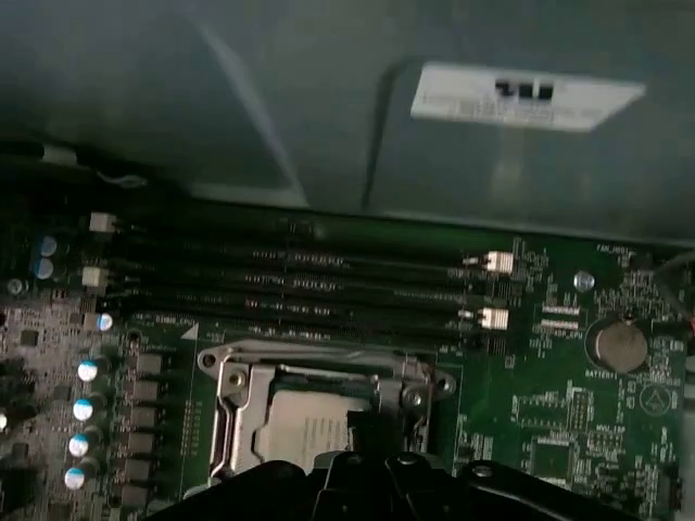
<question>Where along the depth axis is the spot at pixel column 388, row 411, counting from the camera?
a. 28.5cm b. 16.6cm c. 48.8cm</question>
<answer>b. 16.6cm</answer>
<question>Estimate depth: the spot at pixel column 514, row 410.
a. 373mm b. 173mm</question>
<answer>b. 173mm</answer>
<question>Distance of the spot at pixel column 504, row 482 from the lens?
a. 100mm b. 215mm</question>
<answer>a. 100mm</answer>
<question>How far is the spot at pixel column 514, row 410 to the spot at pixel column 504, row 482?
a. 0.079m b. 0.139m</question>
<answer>a. 0.079m</answer>
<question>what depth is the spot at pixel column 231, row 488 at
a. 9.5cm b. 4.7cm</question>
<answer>a. 9.5cm</answer>
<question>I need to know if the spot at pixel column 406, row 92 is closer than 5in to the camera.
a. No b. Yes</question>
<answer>b. Yes</answer>
